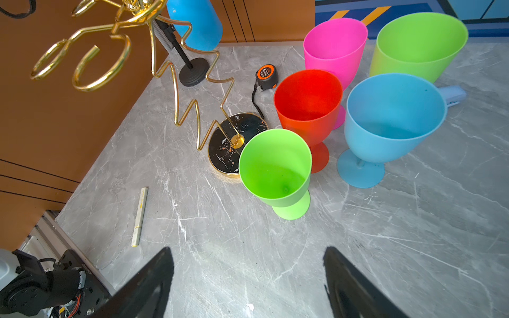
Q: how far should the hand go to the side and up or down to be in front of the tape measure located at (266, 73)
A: right 0.039m, up 0.060m
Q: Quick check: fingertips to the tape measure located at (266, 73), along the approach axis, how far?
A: approximately 0.433m
